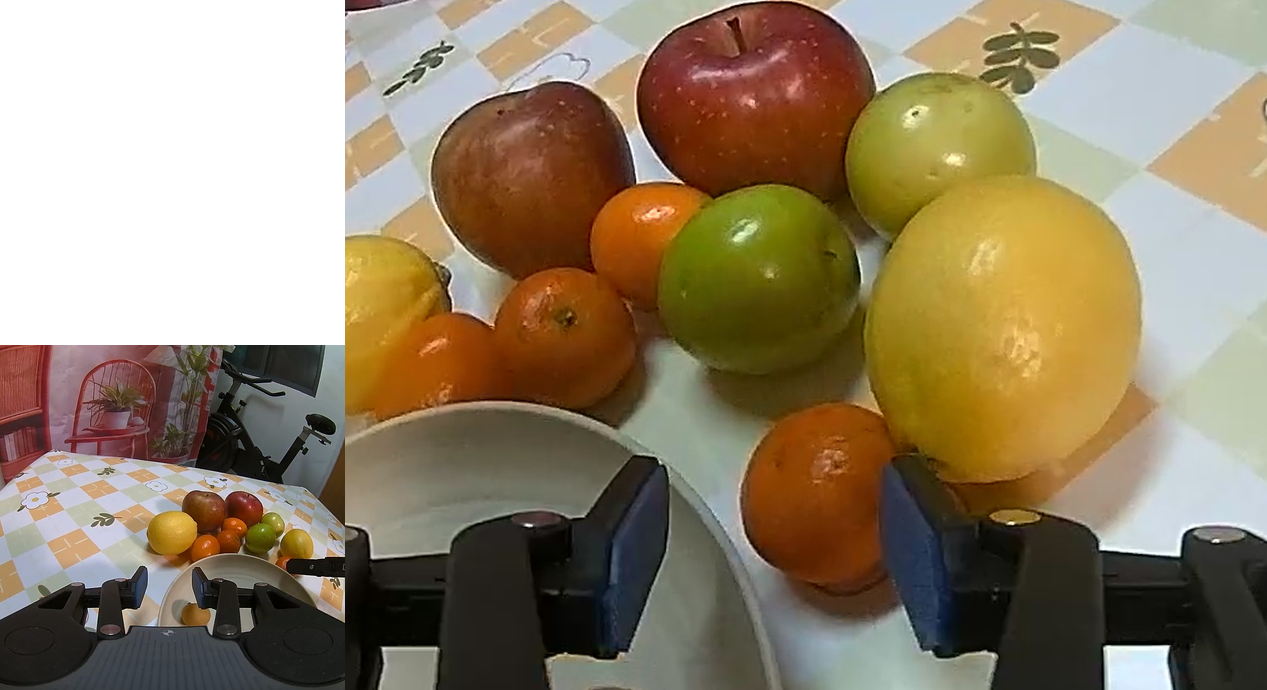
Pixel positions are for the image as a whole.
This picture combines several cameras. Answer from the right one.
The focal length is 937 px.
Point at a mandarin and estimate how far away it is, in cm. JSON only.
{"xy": [819, 490], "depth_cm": 17.2}
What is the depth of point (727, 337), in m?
0.217
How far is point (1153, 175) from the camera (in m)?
0.237
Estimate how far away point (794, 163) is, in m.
0.247
